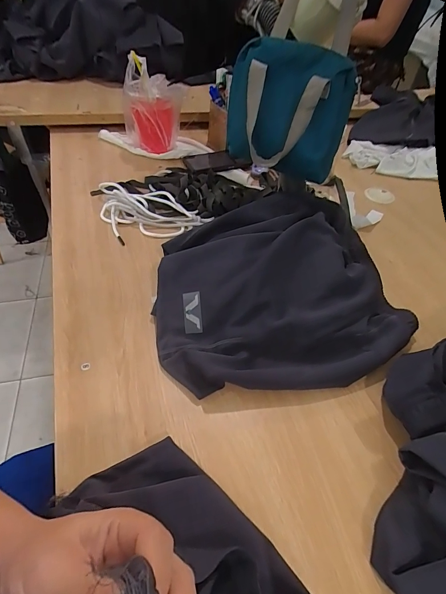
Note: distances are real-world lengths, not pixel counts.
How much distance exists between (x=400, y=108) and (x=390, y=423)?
39.14 inches

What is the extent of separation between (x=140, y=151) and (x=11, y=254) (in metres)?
1.237

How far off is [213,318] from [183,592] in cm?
32.3

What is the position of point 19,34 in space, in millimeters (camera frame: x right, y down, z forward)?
(-624, -803, 1014)

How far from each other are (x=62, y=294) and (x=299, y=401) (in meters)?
0.379

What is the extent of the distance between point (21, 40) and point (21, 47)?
74 mm

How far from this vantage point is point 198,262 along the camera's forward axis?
484 mm

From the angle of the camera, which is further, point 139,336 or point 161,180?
point 161,180

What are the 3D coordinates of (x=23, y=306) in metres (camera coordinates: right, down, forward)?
(-0.865, 0.043, 1.435)

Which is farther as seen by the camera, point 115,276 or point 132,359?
point 115,276

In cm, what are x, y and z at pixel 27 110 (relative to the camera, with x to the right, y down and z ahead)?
(-50.2, -48.0, 85.2)

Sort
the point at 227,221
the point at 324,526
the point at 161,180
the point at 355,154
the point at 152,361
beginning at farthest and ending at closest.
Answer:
the point at 355,154
the point at 161,180
the point at 227,221
the point at 152,361
the point at 324,526

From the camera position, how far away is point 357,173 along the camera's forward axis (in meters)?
0.828

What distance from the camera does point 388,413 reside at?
16.24 inches

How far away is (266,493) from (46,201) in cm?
128.8

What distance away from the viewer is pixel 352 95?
47.5 centimetres

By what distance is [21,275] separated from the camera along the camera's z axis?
1.559 meters

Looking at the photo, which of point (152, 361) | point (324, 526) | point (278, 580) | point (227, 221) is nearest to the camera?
point (278, 580)

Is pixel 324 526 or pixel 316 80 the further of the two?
pixel 316 80

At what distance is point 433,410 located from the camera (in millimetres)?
363

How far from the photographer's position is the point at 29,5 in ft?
3.399

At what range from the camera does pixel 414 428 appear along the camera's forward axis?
365mm

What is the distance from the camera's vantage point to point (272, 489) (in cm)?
35.3
